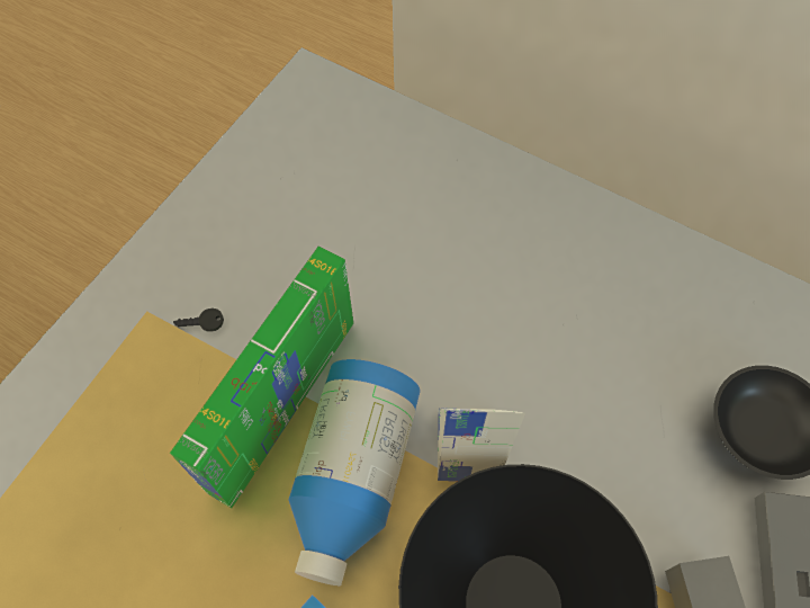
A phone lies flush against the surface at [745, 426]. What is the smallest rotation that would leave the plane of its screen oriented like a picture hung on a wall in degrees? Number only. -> 90
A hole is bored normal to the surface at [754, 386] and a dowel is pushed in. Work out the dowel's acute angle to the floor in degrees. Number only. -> 42
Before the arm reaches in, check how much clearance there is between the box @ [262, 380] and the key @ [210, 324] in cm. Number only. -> 7
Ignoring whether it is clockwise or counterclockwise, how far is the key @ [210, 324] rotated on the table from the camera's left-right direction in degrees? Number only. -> 14
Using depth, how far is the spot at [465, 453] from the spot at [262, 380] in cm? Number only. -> 13
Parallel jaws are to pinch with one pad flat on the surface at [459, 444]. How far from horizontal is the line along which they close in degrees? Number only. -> 0
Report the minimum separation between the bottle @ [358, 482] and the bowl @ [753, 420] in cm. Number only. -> 20
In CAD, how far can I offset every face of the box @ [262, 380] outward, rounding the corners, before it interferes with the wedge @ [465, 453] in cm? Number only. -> 9
